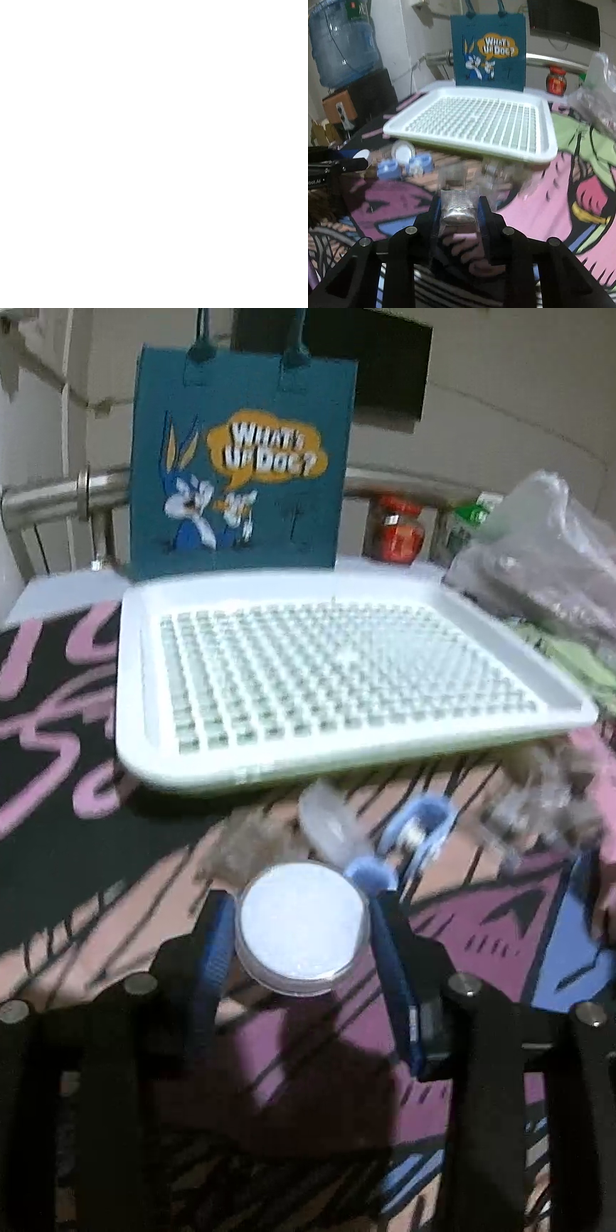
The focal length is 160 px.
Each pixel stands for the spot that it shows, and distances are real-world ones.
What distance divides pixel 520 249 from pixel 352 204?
24.1 cm

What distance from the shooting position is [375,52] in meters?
0.436

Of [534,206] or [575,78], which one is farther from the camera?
[575,78]

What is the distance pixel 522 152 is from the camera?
0.648 ft

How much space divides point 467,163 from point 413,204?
10.3cm

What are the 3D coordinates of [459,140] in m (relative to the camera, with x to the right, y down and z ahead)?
(-0.004, -0.020, 0.225)

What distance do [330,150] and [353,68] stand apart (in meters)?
0.384

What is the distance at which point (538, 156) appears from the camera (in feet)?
0.619

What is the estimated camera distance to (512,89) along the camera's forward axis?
49.5 cm

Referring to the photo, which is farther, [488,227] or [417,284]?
[417,284]

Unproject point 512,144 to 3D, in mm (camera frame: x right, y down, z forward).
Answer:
(83, -17, 250)

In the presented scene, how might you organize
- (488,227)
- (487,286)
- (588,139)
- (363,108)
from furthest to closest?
(363,108), (588,139), (487,286), (488,227)

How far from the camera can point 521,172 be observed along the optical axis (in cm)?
19.5

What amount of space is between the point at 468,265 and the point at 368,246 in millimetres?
110

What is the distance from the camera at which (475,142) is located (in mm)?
218

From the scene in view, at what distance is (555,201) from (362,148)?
380 mm

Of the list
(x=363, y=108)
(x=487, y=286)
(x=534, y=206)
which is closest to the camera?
(x=487, y=286)

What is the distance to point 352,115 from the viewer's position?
1.380 ft

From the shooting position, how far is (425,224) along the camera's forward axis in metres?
0.081

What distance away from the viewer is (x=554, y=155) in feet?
0.615

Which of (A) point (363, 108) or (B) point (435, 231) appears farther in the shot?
(A) point (363, 108)

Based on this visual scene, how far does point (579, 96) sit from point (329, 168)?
55.6 centimetres

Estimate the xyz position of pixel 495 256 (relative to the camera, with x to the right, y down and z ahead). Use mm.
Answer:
(16, 48, 60)
